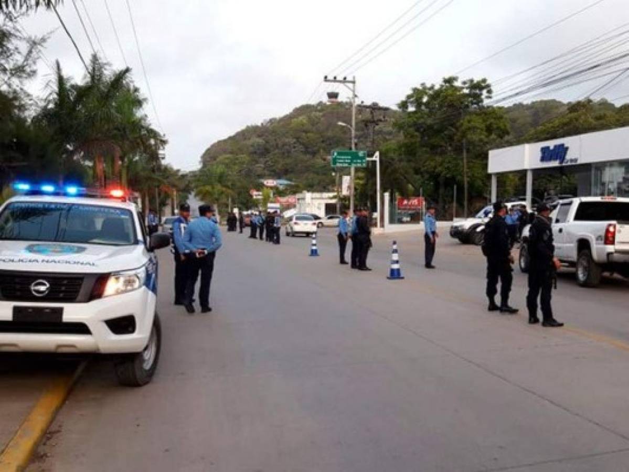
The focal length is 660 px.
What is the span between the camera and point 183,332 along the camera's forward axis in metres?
9.30

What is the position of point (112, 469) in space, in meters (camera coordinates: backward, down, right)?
(-4.46, 1.56, -1.36)

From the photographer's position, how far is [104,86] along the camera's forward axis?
91.7 ft

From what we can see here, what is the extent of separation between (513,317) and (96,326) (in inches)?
271

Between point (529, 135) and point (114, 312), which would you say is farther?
point (529, 135)

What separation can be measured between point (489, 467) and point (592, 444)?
934 millimetres

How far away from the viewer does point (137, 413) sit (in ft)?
18.5

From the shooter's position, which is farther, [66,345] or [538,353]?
[538,353]

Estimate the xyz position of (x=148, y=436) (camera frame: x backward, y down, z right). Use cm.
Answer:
(-509, 153, -127)

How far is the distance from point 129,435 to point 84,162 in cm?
2481

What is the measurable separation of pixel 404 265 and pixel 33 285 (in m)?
16.0

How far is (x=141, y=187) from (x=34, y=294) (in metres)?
51.0

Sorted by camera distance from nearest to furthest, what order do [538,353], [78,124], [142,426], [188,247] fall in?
[142,426], [538,353], [188,247], [78,124]

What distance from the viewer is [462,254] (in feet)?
85.1

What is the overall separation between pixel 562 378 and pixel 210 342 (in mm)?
4267

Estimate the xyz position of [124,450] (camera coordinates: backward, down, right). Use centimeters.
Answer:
(-479, 155, -137)

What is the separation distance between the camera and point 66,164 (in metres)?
24.6

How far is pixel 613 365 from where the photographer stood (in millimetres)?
7145

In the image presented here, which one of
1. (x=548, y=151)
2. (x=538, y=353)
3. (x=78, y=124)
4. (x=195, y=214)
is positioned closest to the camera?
(x=538, y=353)

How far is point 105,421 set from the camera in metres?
5.44

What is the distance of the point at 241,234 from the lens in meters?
49.5

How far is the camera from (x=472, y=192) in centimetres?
5497
